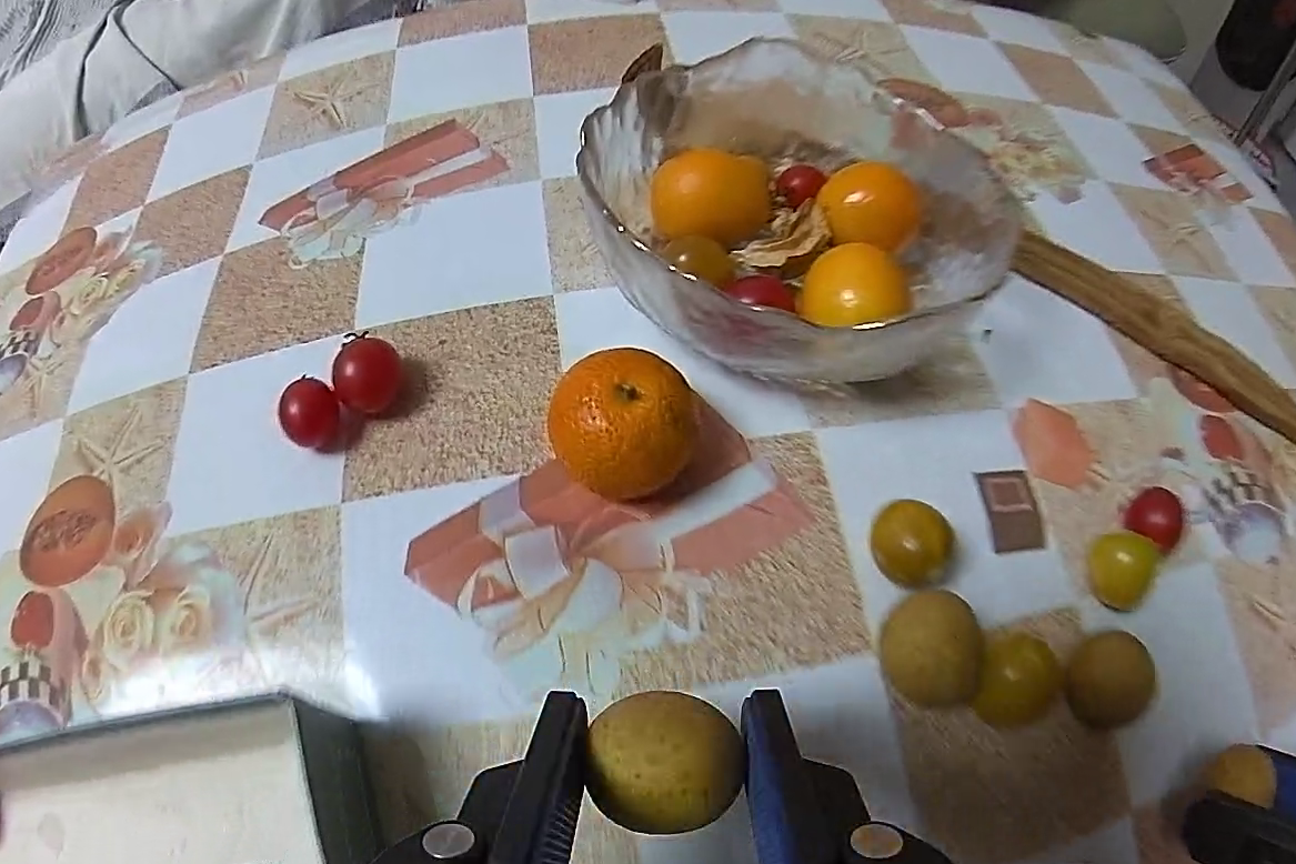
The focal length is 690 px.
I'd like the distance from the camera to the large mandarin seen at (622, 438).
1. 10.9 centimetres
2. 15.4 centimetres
2. 15.4 centimetres
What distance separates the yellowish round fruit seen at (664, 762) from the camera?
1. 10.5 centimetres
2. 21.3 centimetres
1. 10.5 centimetres
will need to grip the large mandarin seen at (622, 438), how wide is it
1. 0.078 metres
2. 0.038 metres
2. 0.038 metres
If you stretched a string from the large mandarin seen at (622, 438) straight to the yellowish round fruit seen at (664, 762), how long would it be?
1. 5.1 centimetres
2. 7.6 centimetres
2. 7.6 centimetres
